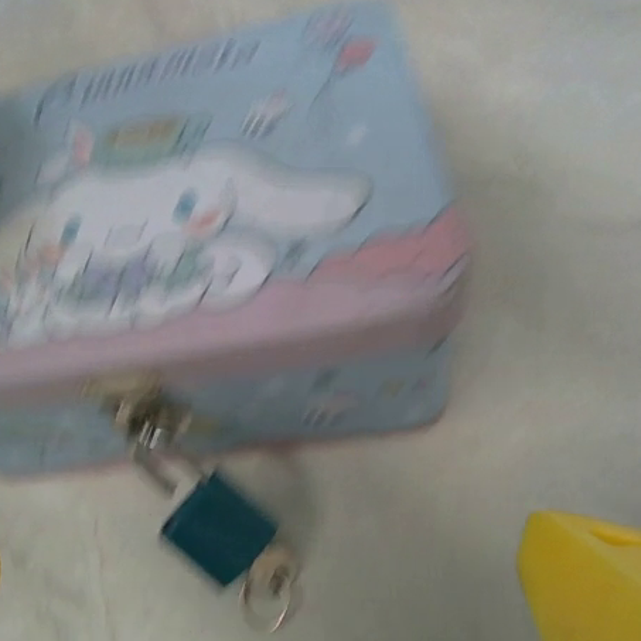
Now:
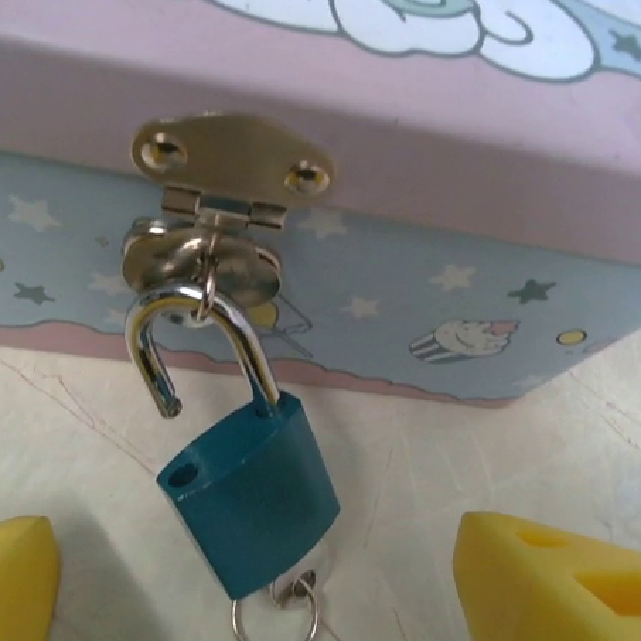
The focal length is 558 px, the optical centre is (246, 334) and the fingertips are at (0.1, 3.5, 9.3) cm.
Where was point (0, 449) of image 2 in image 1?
[113, 526]
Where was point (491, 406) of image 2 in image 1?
[417, 431]
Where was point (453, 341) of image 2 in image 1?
[325, 407]
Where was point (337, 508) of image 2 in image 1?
[274, 529]
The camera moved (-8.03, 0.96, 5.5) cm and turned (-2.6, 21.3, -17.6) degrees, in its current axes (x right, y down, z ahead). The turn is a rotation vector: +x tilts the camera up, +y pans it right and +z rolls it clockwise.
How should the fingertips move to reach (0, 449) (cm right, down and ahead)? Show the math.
In image 1: (113, 526)
Lens distortion: small
With the camera's turn undone = (113, 526) rotated by (2.6, -21.3, 17.6) degrees = (-196, 440)
Disparity in x = -196 - 0 = -196 px
Pixels from centre = -196 - 246 = -442 px
Depth = (focal length × move right - pixels from centre × move ahead) / disparity = (558 × (-8.03) - (-442) × 5.5) / (-196) = (-4480.74 - (-2431)) / (-196) = -2049.74 / (-196) = 10.5 cm
Right of the camera = (x - centre x) × depth / focal length = (0 - 246) × 10.5 / 558 = -4.6 cm
Down from the camera = (y - centre y) × depth / focal length = (449 - 334) × 10.5 / 558 = 2.2 cm
Offset = (right, down, depth) - fingertips = (-4.6, 2.2, 10.5) - (0.1, 3.5, 9.3) = (-4.7, -1.3, 1.2) cm
If I closed now, would that point be between the fingertips? no
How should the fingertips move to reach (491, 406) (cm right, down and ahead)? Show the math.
In image 1: (417, 431)
Lens distortion: small
With the camera's turn undone = (417, 431) rotated by (2.6, -21.3, 17.6) degrees = (175, 417)
Disparity in x = 175 - 491 = -316 px
Pixels from centre = 175 - 246 = -71 px
Depth = (focal length × move right - pixels from centre × move ahead) / disparity = (558 × (-8.03) - (-71) × 5.5) / (-316) = (-4480.74 - (-390.5)) / (-316) = -4090.24 / (-316) = 12.9 cm
Right of the camera = (x - centre x) × depth / focal length = (491 - 246) × 12.9 / 558 = 5.7 cm
Down from the camera = (y - centre y) × depth / focal length = (406 - 334) × 12.9 / 558 = 1.7 cm
Offset = (right, down, depth) - fingertips = (5.7, 1.7, 12.9) - (0.1, 3.5, 9.3) = (5.6, -1.8, 3.6) cm
If I closed now, would that point be between the fingertips? no
